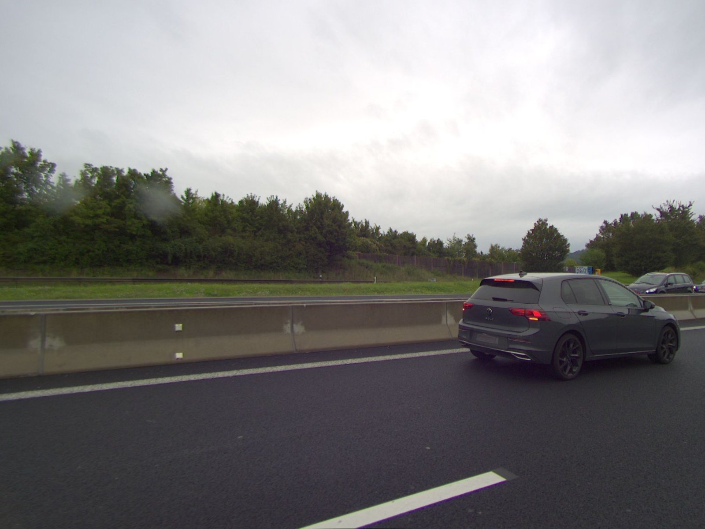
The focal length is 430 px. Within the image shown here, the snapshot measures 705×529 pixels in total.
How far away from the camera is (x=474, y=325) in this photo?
5.79m

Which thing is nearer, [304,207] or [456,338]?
[456,338]

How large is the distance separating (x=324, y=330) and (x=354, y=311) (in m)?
0.73

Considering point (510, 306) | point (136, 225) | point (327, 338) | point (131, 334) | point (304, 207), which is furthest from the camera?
point (304, 207)

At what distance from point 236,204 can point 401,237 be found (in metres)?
29.9

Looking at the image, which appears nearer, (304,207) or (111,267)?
(111,267)

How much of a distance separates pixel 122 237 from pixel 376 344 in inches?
1644

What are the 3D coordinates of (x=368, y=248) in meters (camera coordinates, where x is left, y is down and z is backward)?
(-2.65, -2.44, -69.67)

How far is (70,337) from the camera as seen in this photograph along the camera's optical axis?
20.2 ft

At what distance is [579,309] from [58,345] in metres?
7.29

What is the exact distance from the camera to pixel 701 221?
213 ft

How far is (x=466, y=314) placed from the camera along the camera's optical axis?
19.3ft

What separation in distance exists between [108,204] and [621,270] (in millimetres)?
60559

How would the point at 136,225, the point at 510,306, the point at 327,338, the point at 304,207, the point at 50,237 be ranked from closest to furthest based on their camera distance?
the point at 510,306, the point at 327,338, the point at 50,237, the point at 136,225, the point at 304,207

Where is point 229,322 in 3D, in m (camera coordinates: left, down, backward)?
(2.00, 0.92, -7.18)

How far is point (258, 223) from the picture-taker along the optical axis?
179ft

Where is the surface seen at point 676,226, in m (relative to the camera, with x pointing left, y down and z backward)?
(-43.52, -4.84, -56.60)

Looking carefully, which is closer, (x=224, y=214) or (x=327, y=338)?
(x=327, y=338)

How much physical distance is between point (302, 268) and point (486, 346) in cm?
5050

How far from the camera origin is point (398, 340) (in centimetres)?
837

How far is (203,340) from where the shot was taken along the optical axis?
6916 millimetres

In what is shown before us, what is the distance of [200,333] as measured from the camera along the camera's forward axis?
6.94 m

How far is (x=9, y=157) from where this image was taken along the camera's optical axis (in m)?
39.4
